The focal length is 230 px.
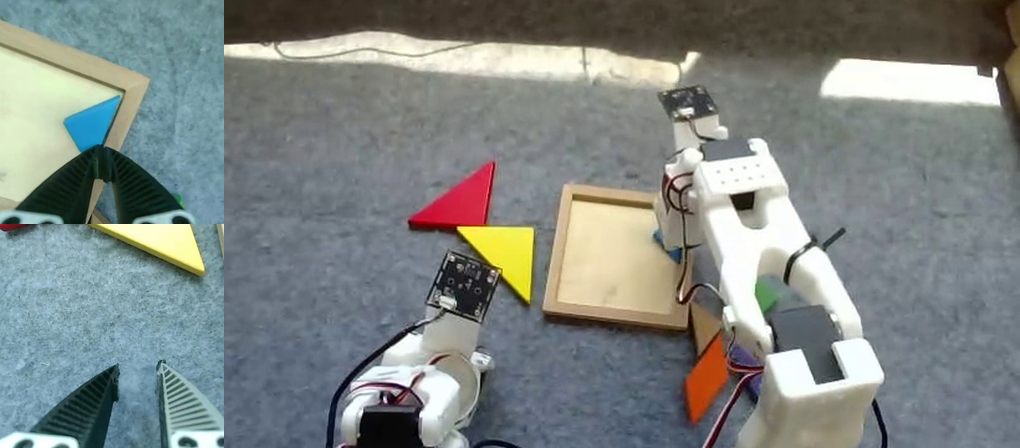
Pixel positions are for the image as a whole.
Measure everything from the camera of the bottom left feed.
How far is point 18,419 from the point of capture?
0.490 feet

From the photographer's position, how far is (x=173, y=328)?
12.8cm

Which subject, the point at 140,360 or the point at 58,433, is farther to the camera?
the point at 140,360

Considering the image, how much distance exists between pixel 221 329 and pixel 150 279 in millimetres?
49

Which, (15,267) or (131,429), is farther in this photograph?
(15,267)

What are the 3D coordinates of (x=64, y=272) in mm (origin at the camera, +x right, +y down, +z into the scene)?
(-30, -40, 146)

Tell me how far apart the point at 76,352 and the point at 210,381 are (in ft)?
0.263

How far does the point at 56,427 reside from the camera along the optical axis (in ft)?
0.281

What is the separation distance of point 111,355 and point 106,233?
7.4 cm

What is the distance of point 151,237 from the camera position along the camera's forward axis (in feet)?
0.408

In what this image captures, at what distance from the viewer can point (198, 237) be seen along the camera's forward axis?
0.127 meters

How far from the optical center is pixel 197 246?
4.67 inches

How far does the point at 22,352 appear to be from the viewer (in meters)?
0.151

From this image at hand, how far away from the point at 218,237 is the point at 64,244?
0.092 meters

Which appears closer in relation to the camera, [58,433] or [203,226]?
[58,433]

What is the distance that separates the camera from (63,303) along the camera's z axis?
0.145 m

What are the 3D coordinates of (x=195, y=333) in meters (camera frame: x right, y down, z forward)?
(0.047, -0.002, 0.125)
